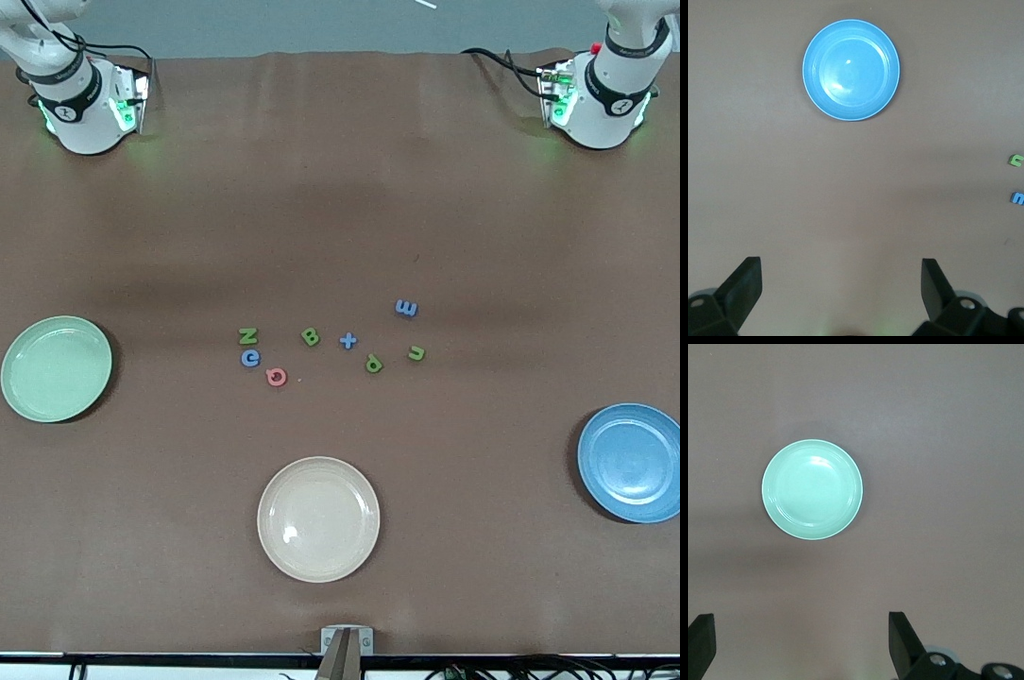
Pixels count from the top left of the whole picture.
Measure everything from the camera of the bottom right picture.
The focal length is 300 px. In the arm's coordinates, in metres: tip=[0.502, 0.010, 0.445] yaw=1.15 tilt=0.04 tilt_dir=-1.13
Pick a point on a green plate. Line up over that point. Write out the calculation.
Green plate: pixel (813, 488)
Going straight down, the gripper lands at: (819, 508)
Gap right in the picture ≈ -0.013 m
Gap up in the picture ≈ 0.039 m
Picture right, in the arm's axes = (cos(yaw), sin(yaw)) = (cos(1.15), sin(1.15)) = (0.408, 0.913)
Picture up, in the arm's axes = (-sin(yaw), cos(yaw)) = (-0.913, 0.408)
Move = gap right · picture right + gap up · picture up = -0.013 · (0.408, 0.913) + 0.039 · (-0.913, 0.408) = (-0.041, 0.004) m
Target = tip + move = (0.502, 0.010) + (-0.041, 0.004) = (0.461, 0.014) m
Distance to move = √((-0.041)² + 0.004²) = 0.041 m
Lined up to begin with (within 0.02 m)? 0.041 ≥ 0.02, so no
